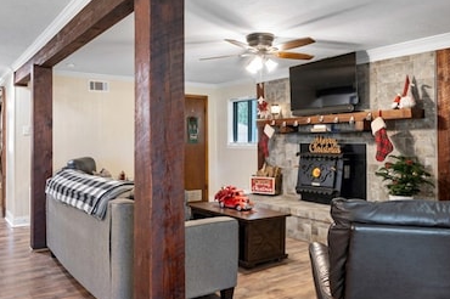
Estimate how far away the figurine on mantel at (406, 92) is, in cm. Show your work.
Endpoints: (406, 74), (406, 108)
Real size ~ 36.1 cm
Apparent size = 108 - 74 = 34 px
Focal length ~ 400 px
Distance = focal length * real size / apparent size = 400 * 36.1 / 34 = 424.7 cm
